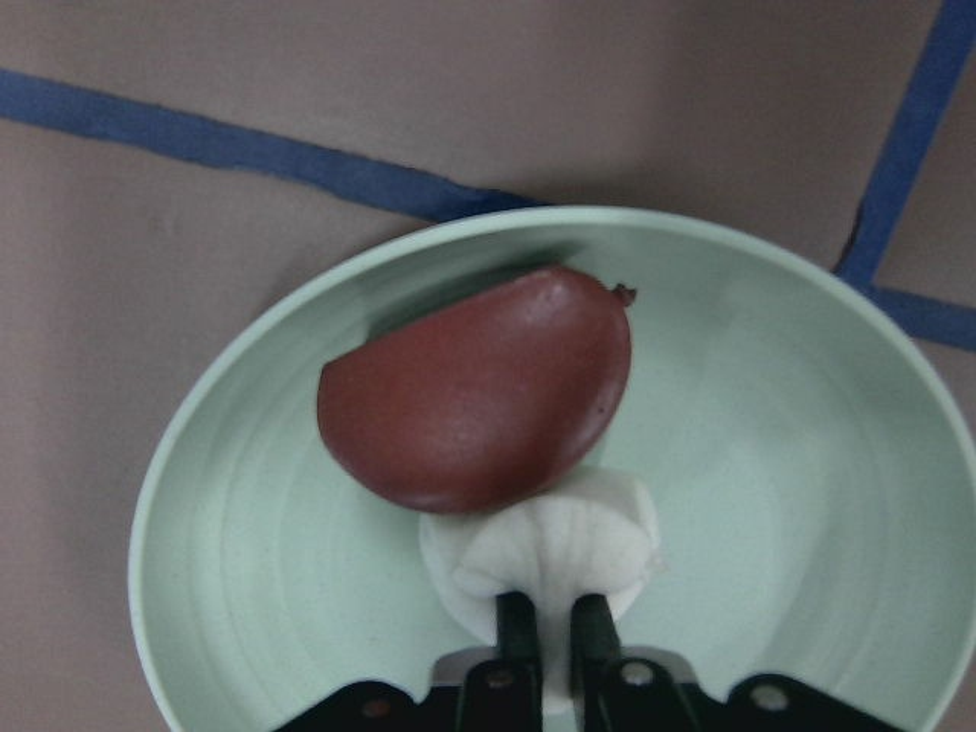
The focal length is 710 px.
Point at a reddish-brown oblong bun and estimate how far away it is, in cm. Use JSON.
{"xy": [459, 412], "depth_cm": 13.6}
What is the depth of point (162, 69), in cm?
14.8
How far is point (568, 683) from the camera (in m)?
0.147
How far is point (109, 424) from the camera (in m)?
0.177
